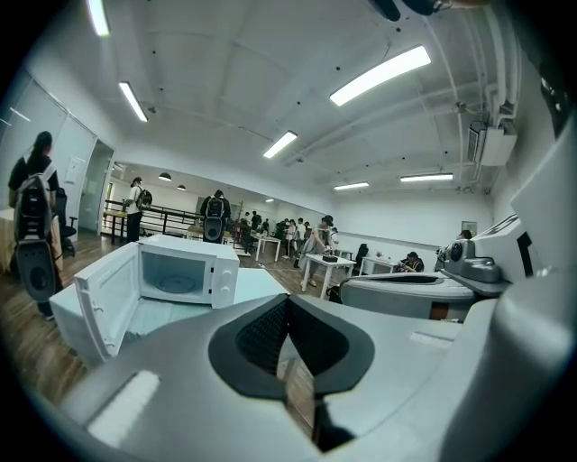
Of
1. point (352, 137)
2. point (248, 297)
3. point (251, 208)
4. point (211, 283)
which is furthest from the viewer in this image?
point (251, 208)

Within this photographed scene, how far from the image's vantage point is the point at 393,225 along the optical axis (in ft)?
12.928

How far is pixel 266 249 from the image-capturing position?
512.5 centimetres

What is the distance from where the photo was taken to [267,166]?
4255mm

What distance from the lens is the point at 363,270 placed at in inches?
171.04

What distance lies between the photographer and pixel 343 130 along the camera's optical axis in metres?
2.468

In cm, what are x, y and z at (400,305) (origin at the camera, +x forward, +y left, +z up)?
(6.7, -7.5, -5.1)

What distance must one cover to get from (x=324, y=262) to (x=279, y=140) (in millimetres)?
2383

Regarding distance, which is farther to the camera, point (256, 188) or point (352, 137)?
point (256, 188)

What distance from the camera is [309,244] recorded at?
2850 mm

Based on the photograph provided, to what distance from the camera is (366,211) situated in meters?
4.782

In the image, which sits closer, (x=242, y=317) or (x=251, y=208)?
(x=242, y=317)

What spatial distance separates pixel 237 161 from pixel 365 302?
4.507m

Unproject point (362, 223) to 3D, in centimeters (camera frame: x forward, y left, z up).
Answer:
(485.0, -290.7, 18.6)

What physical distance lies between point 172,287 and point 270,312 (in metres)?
0.698

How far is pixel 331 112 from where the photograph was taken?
2.128 meters

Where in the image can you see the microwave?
(185, 271)

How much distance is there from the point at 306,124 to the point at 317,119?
0.962ft
